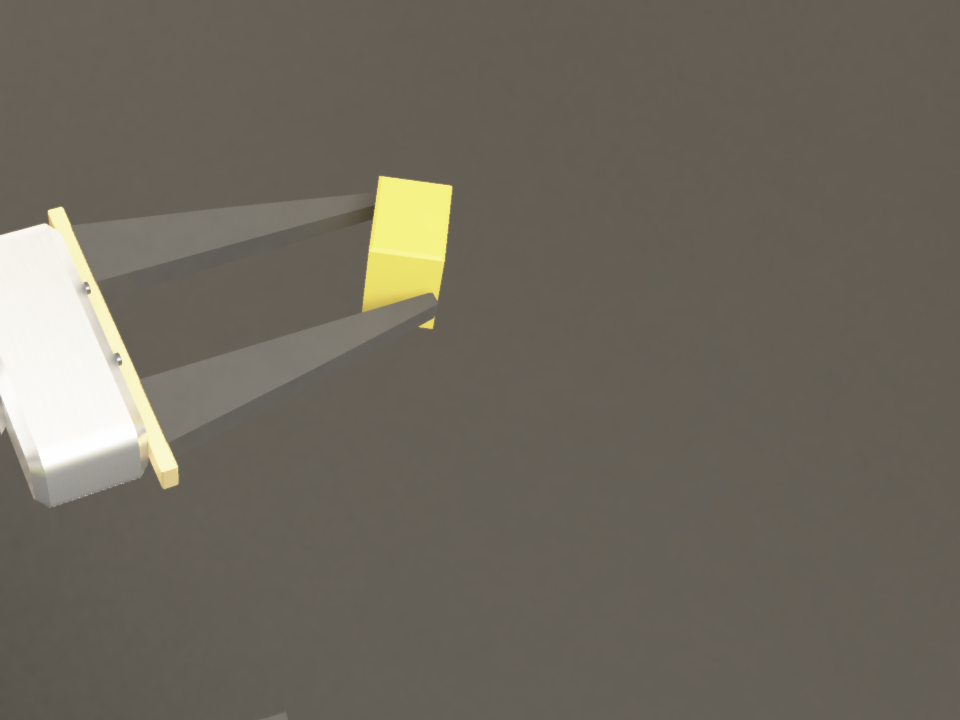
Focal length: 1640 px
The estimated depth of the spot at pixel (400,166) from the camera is 2.380 meters.
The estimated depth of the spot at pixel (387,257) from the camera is 0.616 meters.
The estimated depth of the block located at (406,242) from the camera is 0.617 meters.
